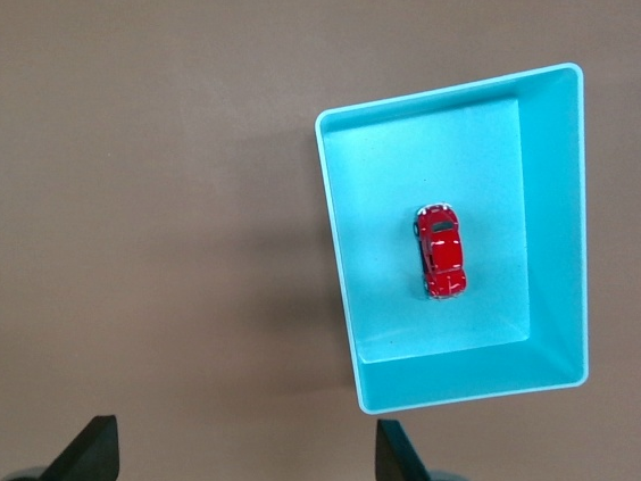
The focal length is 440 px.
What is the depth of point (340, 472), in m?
0.613
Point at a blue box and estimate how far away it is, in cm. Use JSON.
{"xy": [490, 148], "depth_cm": 49.9}
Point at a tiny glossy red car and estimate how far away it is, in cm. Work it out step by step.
Position in the image: (438, 223)
Endpoints: (433, 205), (446, 296)
Apparent span = √((446 − 433)² + (296 − 205)²) = 92 px
Actual span ≈ 10.7 cm
Distance from the camera = focal length × actual span ÷ apparent span = 440 × 10.7 ÷ 92 = 51.2 cm
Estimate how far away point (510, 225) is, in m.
0.519
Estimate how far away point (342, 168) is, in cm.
51.4
